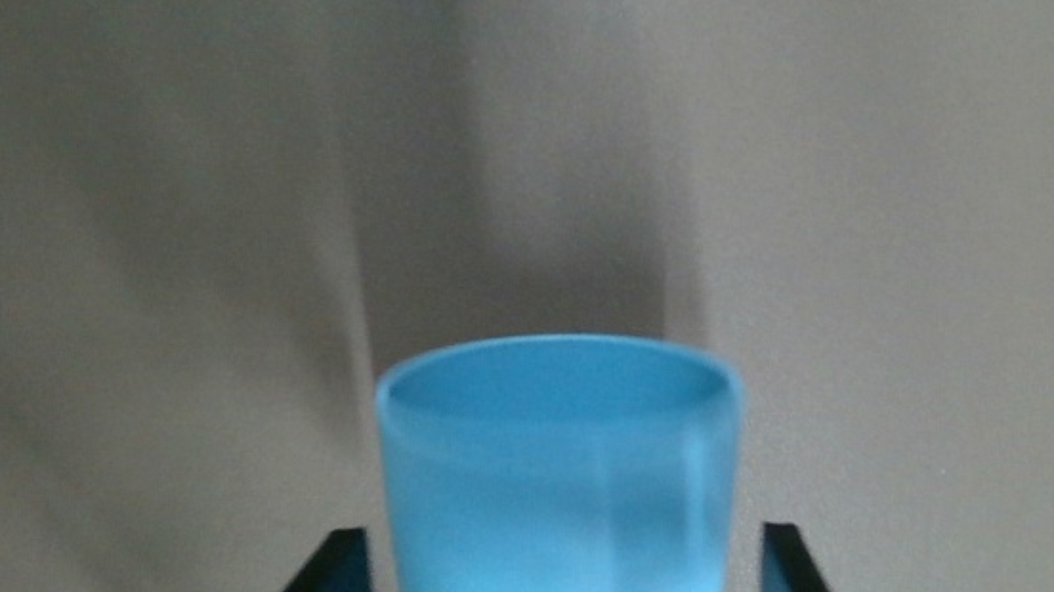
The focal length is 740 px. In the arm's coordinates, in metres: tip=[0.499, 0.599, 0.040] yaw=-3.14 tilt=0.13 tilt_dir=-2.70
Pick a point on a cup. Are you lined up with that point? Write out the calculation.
Cup: at (558, 466)
Going straight down, the gripper lands at: (566, 548)
Error right in the picture ≈ -0.003 m
Error up in the picture ≈ 0.030 m
Picture right, in the arm's axes = (cos(yaw), sin(yaw)) = (cos(-3.14), sin(-3.14)) = (-1.000, -0.002)
Picture up, in the arm's axes = (-sin(yaw), cos(yaw)) = (0.002, -1.000)
Move = error right × picture right + error up × picture up = -0.003 × (-1.000, -0.002) + 0.030 × (0.002, -1.000) = (0.003, -0.030) m
Target = tip + move = (0.499, 0.599) + (0.003, -0.030) = (0.502, 0.569) m
Distance to move = √(0.003² + (-0.030)²) = 0.030 m
Lined up (within 0.02 m)? 0.030 ≥ 0.02, so no
